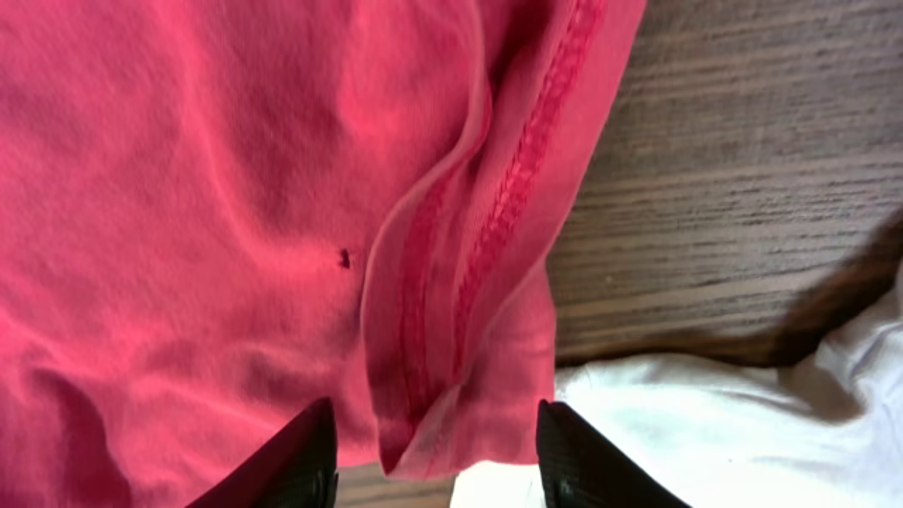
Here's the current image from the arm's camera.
How far are you from the red fabric @ <297, 164>? Measure from the fingertips. Tell me briefly. Answer: Around 6.2 centimetres, I'd say.
